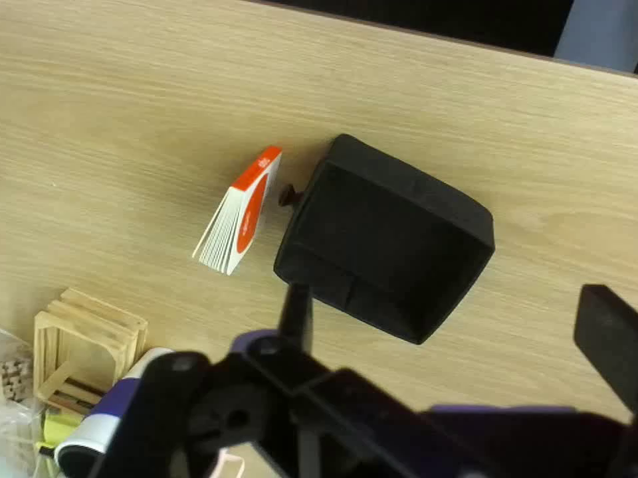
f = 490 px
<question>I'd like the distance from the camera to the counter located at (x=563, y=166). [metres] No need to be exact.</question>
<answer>0.42 m</answer>
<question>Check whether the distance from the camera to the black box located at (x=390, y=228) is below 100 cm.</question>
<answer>yes</answer>
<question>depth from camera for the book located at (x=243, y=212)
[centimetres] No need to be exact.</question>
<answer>43 cm</answer>
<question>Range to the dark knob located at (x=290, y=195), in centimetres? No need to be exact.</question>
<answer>46 cm</answer>
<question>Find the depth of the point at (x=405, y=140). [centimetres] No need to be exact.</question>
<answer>44 cm</answer>
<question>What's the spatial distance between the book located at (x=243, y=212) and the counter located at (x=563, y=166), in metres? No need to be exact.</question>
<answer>0.28 m</answer>
